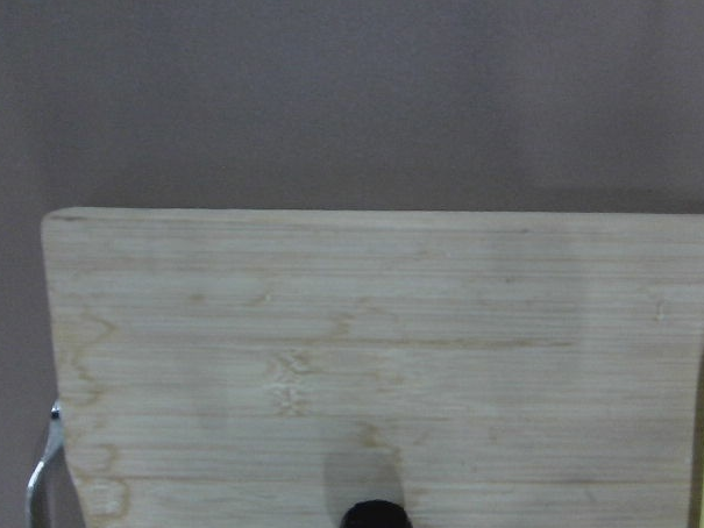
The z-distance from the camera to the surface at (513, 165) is 17 cm.
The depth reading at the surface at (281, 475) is 18 cm.
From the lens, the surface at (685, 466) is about 18 cm away.
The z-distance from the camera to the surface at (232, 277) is 16 cm.
